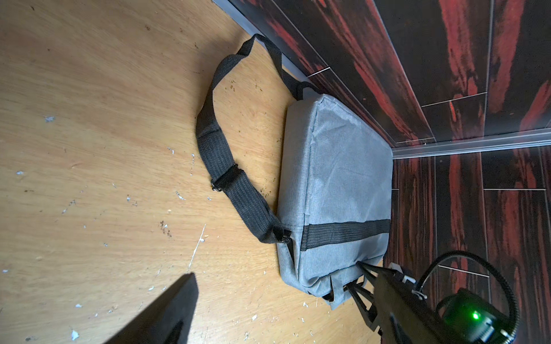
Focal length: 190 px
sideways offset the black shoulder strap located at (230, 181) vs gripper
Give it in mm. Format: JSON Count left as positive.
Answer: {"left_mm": 63}
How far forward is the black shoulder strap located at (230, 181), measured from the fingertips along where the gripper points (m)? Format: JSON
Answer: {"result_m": 0.158}
